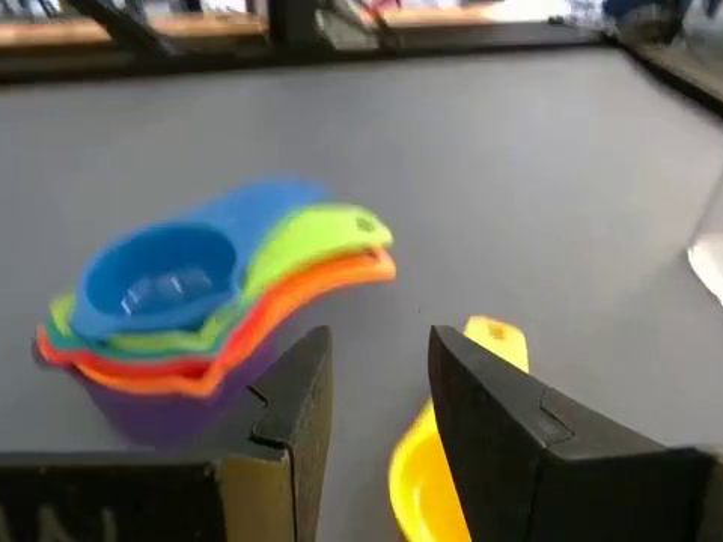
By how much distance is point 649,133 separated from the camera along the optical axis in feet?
1.36

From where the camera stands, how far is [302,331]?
0.25 meters

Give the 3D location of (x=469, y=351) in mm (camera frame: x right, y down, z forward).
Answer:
(20, 15, 93)

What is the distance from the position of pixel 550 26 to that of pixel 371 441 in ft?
1.76

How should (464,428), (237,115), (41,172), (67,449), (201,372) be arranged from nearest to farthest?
(464,428), (201,372), (67,449), (41,172), (237,115)

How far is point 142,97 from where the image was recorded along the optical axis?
1.411 ft

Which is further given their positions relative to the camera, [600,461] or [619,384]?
[619,384]

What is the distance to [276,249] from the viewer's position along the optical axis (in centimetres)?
19.4

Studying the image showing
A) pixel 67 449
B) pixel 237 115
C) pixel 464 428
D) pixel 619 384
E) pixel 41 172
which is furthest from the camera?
pixel 237 115

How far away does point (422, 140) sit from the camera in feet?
1.28

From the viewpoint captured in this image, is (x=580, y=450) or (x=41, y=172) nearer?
(x=580, y=450)

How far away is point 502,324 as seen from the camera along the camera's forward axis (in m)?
0.26

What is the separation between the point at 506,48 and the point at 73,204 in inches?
17.35

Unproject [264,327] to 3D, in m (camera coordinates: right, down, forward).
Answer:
(-0.036, 0.021, 0.180)

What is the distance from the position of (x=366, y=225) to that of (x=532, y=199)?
6.43 inches

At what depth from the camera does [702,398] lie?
230 millimetres

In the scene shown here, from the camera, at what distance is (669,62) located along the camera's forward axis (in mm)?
489

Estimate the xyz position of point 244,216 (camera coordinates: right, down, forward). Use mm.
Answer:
(-49, -23, 206)

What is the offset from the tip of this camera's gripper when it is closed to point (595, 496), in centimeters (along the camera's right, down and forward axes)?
(1.8, 0.5, -5.7)

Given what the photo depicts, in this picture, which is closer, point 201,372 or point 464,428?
point 464,428

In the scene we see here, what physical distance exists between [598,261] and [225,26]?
42.3cm

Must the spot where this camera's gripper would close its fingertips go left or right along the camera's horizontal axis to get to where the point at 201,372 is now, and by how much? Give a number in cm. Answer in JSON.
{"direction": "left", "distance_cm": 6.1}

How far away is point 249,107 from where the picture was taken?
0.42 metres

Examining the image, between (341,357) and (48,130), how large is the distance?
319 mm

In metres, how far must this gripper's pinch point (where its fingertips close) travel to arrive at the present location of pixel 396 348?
0.13

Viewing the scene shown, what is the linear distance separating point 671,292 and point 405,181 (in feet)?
0.57

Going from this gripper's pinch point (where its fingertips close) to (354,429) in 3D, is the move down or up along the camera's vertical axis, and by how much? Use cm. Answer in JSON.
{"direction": "down", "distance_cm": 4.8}
